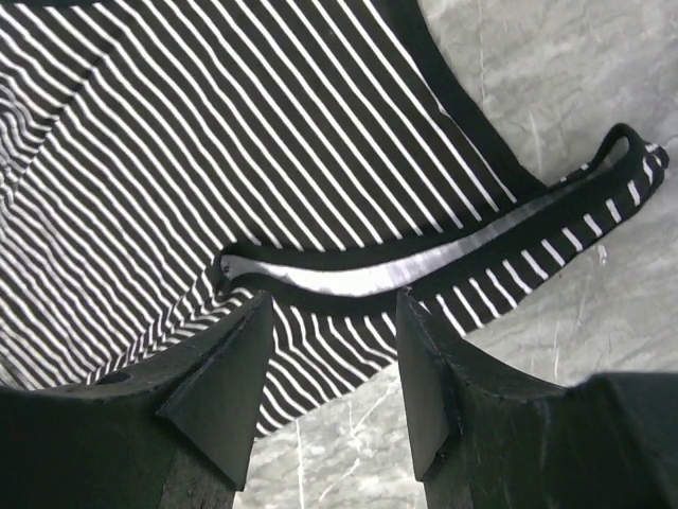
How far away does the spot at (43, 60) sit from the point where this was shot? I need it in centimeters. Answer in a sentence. Seen from the camera, the spot at (43, 60) lies at a depth of 23.6 cm.
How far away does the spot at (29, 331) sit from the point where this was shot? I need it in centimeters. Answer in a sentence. Seen from the camera, the spot at (29, 331) lies at a depth of 29.1 cm.
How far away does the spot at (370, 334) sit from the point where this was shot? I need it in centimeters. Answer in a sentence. Seen from the camera, the spot at (370, 334) lies at a depth of 23.4 cm.
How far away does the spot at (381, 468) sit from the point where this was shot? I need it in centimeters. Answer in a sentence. Seen from the camera, the spot at (381, 468) lies at a depth of 25.5 cm.
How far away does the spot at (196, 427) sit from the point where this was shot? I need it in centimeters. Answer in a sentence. Seen from the camera, the spot at (196, 427) lies at a depth of 7.8 cm.
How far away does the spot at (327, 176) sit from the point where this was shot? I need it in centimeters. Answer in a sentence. Seen from the camera, the spot at (327, 176) lies at a depth of 21.6 cm.
